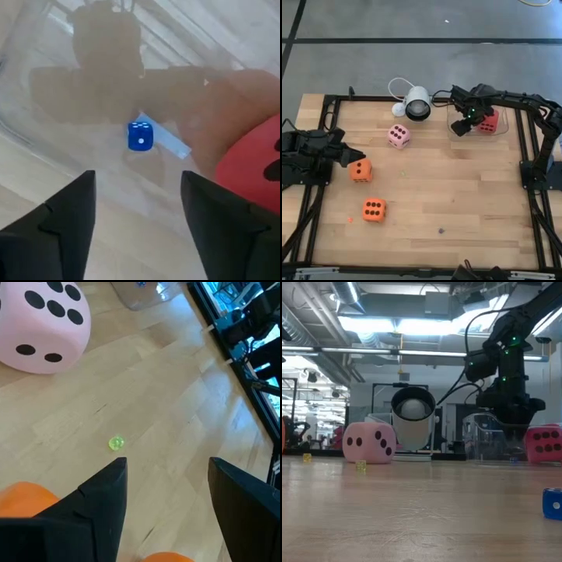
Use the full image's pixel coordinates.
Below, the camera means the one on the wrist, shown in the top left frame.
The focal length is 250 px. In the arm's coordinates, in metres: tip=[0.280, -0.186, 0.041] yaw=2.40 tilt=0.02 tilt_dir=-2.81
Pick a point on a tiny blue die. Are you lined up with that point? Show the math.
Tiny blue die: pixel (141, 136)
Going straight down, the gripper lands at: (133, 144)
Offset right in the picture: about 0.004 m
Offset up in the picture: about 0.005 m
Picture right, in the arm's axes = (cos(yaw), sin(yaw)) = (cos(2.40), sin(2.40)) = (-0.737, 0.675)
Picture up, in the arm's axes = (-sin(yaw), cos(yaw)) = (-0.675, -0.737)
Move = offset right * picture right + offset up * picture up = 0.004 * (-0.737, 0.675) + 0.005 * (-0.675, -0.737) = (-0.006, -0.001) m
New position = tip + move = (0.280, -0.186) + (-0.006, -0.001) = (0.274, -0.187) m
Distance to move = sqrt((-0.006)^2 + (-0.001)^2) = 0.006 m
Lined up (within 0.02 m)? 0.006 < 0.02, so yes
